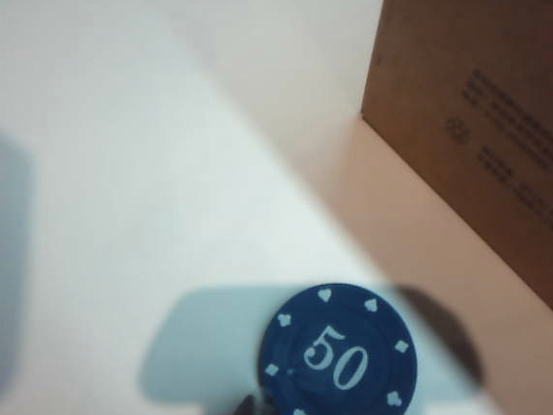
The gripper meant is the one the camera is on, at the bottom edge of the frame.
In the wrist camera image, what side-to-side and up-down translation aligns the tool tip with the brown rectangular box @ (x=497, y=141)?
1) left 0.052 metres; down 0.047 metres
2) right 0.052 metres; up 0.047 metres
3) right 0.052 metres; down 0.047 metres
4) left 0.052 metres; up 0.047 metres
2)
How far ahead, along the approach direction, is the brown rectangular box @ (x=497, y=141) from the gripper fingers?
1) 0.018 metres
2) 0.031 metres
2)
Does the end effector need a leftward or rightward shift to align with the blue chip @ (x=338, y=363)?
1) right
2) left
1)
Report the distance the blue chip @ (x=338, y=363) lies ahead of the fingertips along the gripper's heading.
0.012 metres
